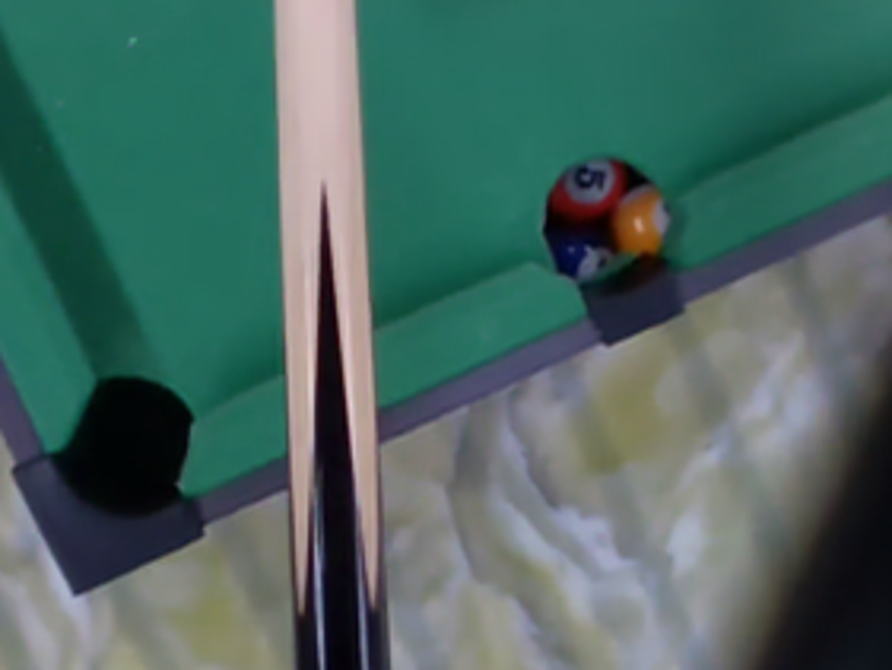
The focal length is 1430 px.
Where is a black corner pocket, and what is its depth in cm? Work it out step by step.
Position in the image: (122, 465)
Edge pixels: (75, 435), (184, 456)
Size in the image = √((184 − 75)² + (456 − 435)²) = 111 px
Actual size ≈ 3.0 cm
Distance = focal length × actual size / size in the image = 1430 × 3.0 / 111 = 38.6 cm
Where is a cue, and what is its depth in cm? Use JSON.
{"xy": [325, 252], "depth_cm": 17.2}
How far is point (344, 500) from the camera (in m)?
0.168
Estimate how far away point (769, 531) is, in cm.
47.2
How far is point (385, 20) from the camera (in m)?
0.385
